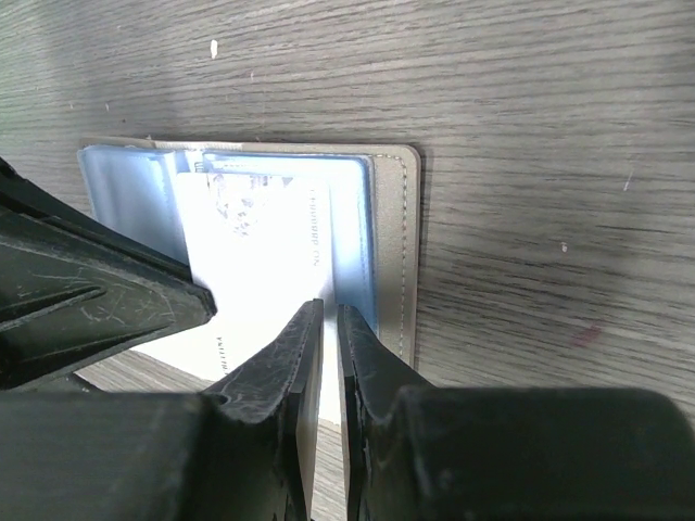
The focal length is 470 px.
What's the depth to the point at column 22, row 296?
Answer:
~15.2 centimeters.
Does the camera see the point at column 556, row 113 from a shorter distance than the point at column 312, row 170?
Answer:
Yes.
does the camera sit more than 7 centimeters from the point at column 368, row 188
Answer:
Yes.
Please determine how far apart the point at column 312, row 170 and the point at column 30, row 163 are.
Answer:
~22.9 centimeters.
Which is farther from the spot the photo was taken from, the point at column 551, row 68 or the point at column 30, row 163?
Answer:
The point at column 30, row 163.
